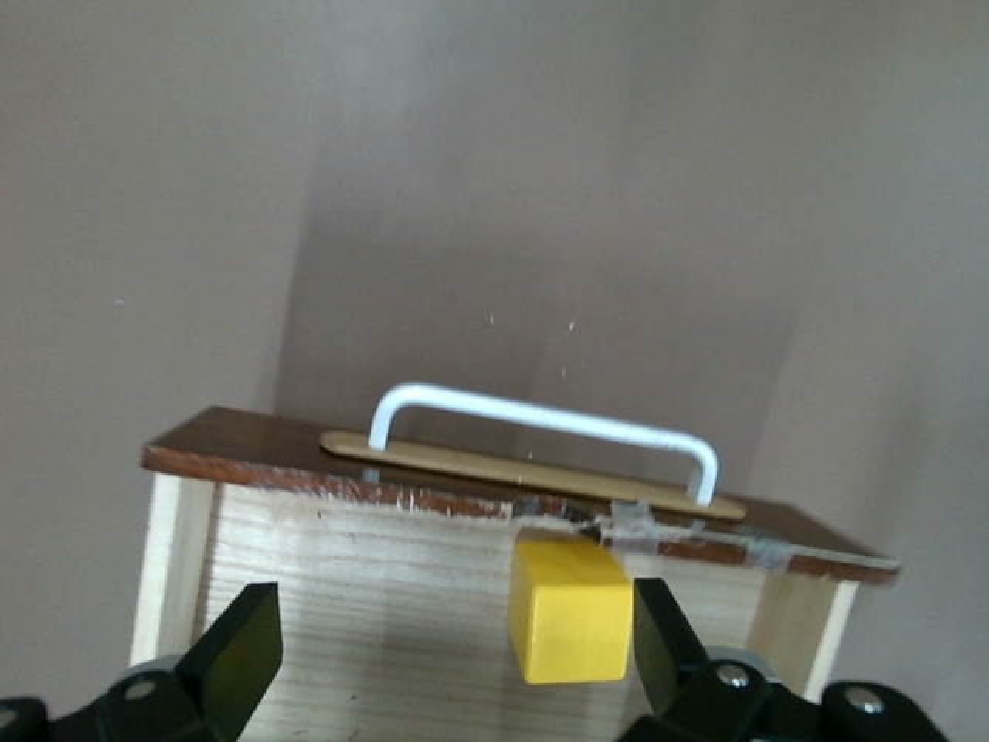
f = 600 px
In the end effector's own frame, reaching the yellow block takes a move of 0.045 metres to the right, 0.049 metres down and 0.097 metres forward.
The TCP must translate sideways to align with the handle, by 0.028 metres to the left.
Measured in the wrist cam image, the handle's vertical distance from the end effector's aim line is 0.039 metres up.
